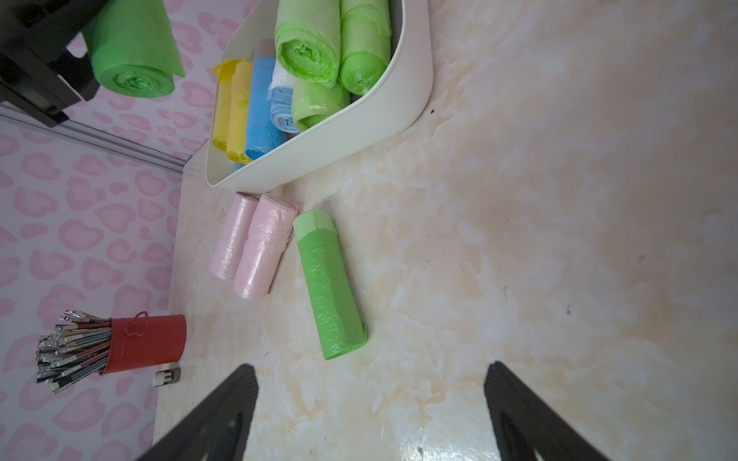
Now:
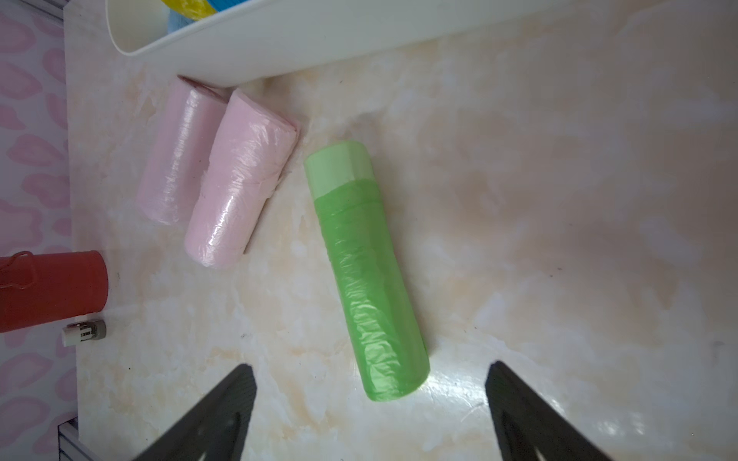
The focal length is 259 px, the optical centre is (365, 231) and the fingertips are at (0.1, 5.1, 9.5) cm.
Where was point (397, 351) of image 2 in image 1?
[336, 322]
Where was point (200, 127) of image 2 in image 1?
[246, 217]
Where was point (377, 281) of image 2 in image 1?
[326, 282]
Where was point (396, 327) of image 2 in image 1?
[336, 308]
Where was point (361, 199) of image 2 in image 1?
[319, 239]
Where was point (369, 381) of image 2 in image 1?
[323, 345]
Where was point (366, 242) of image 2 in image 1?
[321, 261]
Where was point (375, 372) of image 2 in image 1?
[326, 338]
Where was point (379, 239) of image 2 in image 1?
[330, 260]
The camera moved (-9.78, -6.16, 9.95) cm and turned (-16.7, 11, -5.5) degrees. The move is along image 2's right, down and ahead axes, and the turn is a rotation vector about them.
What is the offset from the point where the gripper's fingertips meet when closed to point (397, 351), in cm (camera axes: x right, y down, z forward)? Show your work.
Match in image 1: (336, 322)
Lens distortion: small
Without the rotation = (336, 322) rotated by (16.7, -11, 5.5) degrees = (282, 240)
Shift in x = 282 - 397 = -115 px
Pixels from centre = 282 - 365 = -83 px
Depth = (focal length · move right - pixels from centre · move ahead) / shift = (259 · (-9.78) - (-83) · 9.95) / (-115) = (-2533.02 - (-825.85)) / (-115) = -1707.17 / (-115) = 14.8 cm
Right of the camera ≈ 1.8 cm
Down from the camera ≈ 6.4 cm
Offset = (right, down, depth) - fingertips = (1.8, 6.4, 14.8) - (0.1, 5.1, 9.5) = (1.7, 1.3, 5.3) cm
Would the fingertips close on that exact spot? no
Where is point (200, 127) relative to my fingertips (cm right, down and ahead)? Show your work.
Match in image 1: (246, 217)
Lens distortion: small
Without the rotation = (246, 217) rotated by (16.7, -11, 5.5) degrees = (173, 114)
Shift in x = 173 - 200 = -27 px
Pixels from centre = 173 - 365 = -192 px
Depth = (focal length · move right - pixels from centre · move ahead) / shift = (259 · (-9.78) - (-192) · 9.95) / (-27) = (-2533.02 - (-1910.4)) / (-27) = -622.62 / (-27) = 23.1 cm
Right of the camera ≈ -14.9 cm
Down from the camera ≈ -8.6 cm
Offset = (right, down, depth) - fingertips = (-14.9, -8.6, 23.1) - (0.1, 5.1, 9.5) = (-15.0, -13.7, 13.6) cm
Would the fingertips close on that exact spot? no
